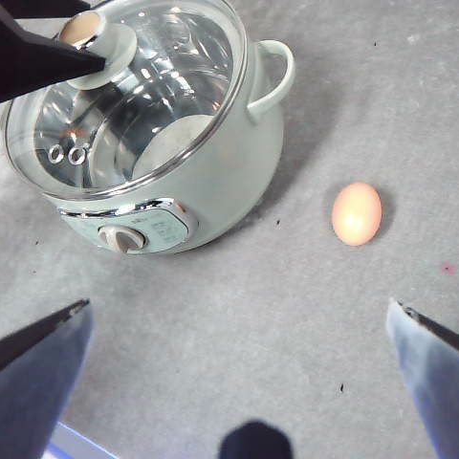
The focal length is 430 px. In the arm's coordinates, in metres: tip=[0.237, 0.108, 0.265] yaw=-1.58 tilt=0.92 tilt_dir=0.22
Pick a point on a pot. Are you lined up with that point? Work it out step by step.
Pot: pixel (152, 152)
Going straight down, the gripper lands at: (339, 412)
Offset right in the picture: about -0.183 m
Offset up in the picture: about 0.277 m
Picture right, in the arm's axes = (cos(yaw), sin(yaw)) = (cos(-1.58), sin(-1.58)) = (-0.009, -1.000)
Picture up, in the arm's axes = (-sin(yaw), cos(yaw)) = (1.000, -0.009)
Move = offset right * picture right + offset up * picture up = -0.183 * (-0.009, -1.000) + 0.277 * (1.000, -0.009) = (0.279, 0.181) m
New position = tip + move = (0.237, 0.108) + (0.279, 0.181) = (0.516, 0.289) m
Length of the move = sqrt(0.279^2 + 0.181^2) = 0.333 m
Lined up (within 0.02 m)? 0.333 >= 0.02, so no
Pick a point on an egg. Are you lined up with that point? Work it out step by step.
Egg: pixel (356, 209)
Going straight down, the gripper lands at: (339, 412)
Offset right in the picture: about 0.035 m
Offset up in the picture: about 0.155 m
Picture right, in the arm's axes = (cos(yaw), sin(yaw)) = (cos(-1.58), sin(-1.58)) = (-0.009, -1.000)
Picture up, in the arm's axes = (-sin(yaw), cos(yaw)) = (1.000, -0.009)
Move = offset right * picture right + offset up * picture up = 0.035 * (-0.009, -1.000) + 0.155 * (1.000, -0.009) = (0.155, -0.036) m
New position = tip + move = (0.237, 0.108) + (0.155, -0.036) = (0.392, 0.072) m
Length of the move = sqrt(0.155^2 + (-0.036)^2) = 0.159 m
Lined up (within 0.02 m)? 0.159 >= 0.02, so no
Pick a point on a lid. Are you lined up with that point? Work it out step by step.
Lid: pixel (95, 136)
Going straight down, the gripper lands at: (339, 412)
Offset right in the picture: about -0.222 m
Offset up in the picture: about 0.269 m
Picture right, in the arm's axes = (cos(yaw), sin(yaw)) = (cos(-1.58), sin(-1.58)) = (-0.009, -1.000)
Picture up, in the arm's axes = (-sin(yaw), cos(yaw)) = (1.000, -0.009)
Move = offset right * picture right + offset up * picture up = -0.222 * (-0.009, -1.000) + 0.269 * (1.000, -0.009) = (0.271, 0.220) m
New position = tip + move = (0.237, 0.108) + (0.271, 0.220) = (0.508, 0.328) m
Length of the move = sqrt(0.271^2 + 0.220^2) = 0.349 m
Lined up (within 0.02 m)? 0.349 >= 0.02, so no
